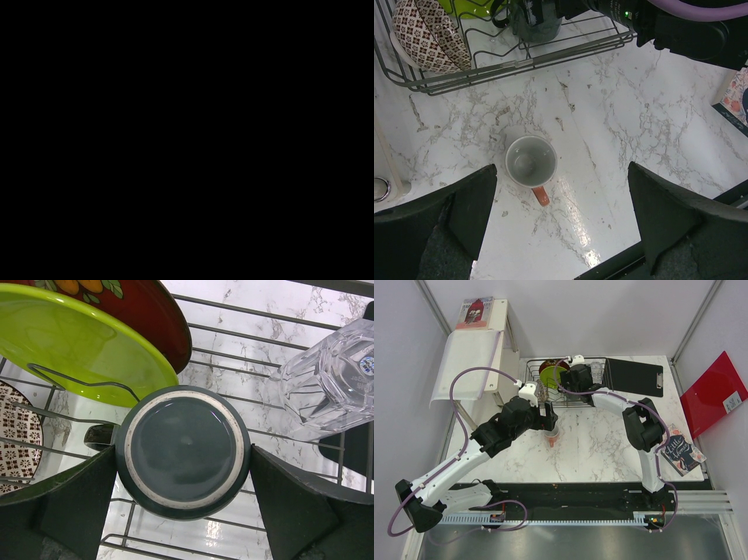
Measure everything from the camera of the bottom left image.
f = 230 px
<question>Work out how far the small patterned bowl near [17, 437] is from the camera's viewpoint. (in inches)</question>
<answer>8 inches</answer>
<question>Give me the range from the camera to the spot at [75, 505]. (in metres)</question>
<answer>0.09 metres</answer>
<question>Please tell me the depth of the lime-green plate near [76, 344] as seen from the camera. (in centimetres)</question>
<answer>15 centimetres</answer>
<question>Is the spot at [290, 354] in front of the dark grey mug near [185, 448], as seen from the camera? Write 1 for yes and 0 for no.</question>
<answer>0</answer>
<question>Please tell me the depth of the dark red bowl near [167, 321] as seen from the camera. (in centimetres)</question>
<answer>15 centimetres</answer>
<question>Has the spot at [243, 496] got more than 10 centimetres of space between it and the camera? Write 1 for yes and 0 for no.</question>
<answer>1</answer>
